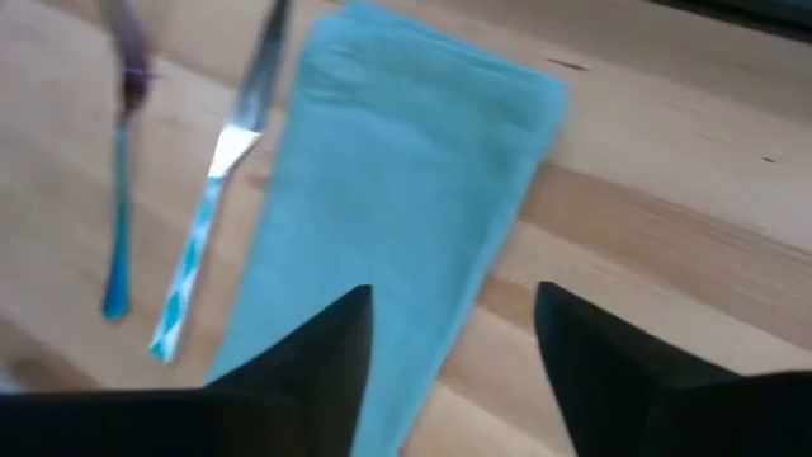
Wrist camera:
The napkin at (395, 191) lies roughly 3.6in from the fingertips.
